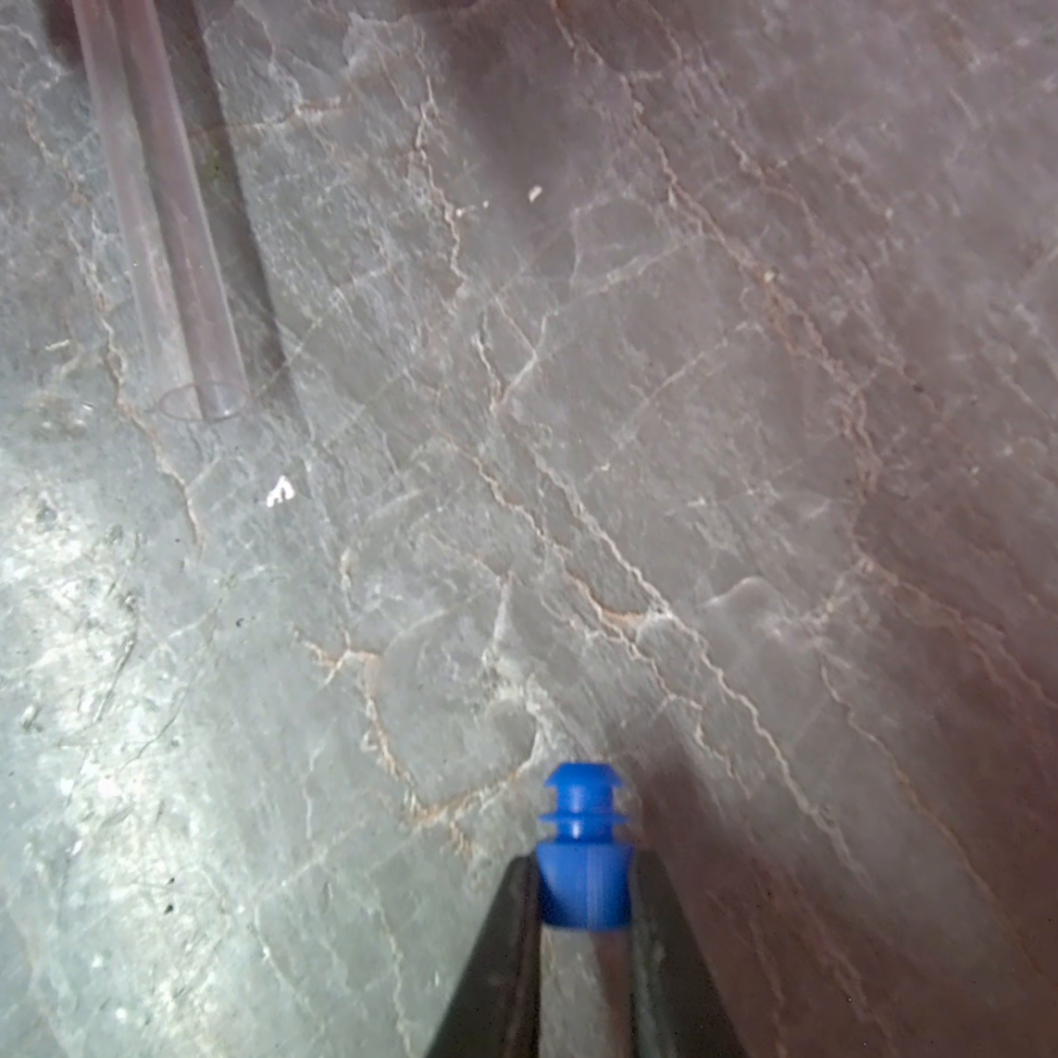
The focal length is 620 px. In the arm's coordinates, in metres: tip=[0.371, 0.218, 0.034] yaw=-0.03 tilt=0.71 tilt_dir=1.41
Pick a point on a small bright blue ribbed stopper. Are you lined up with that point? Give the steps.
Small bright blue ribbed stopper: pixel (579, 808)
Where the gripper would land if it went straight down: (579, 901)
Offset right in the image ≈ -0.001 m
Offset up in the image ≈ 0.013 m
Image right, in the arm's axes = (cos(yaw), sin(yaw)) = (cos(-0.03), sin(-0.03)) = (1.000, -0.030)
Image up, in the arm's axes = (-sin(yaw), cos(yaw)) = (0.030, 1.000)
Move = offset right × image right + offset up × image up = -0.001 × (1.000, -0.030) + 0.013 × (0.030, 1.000) = (-0.001, 0.013) m
Goal = tip + move = (0.371, 0.218) + (-0.001, 0.013) = (0.370, 0.231) m
Distance to move = √((-0.001)² + 0.013²) = 0.013 m
Lined up (within 0.02 m)? 0.013 < 0.02, so yes
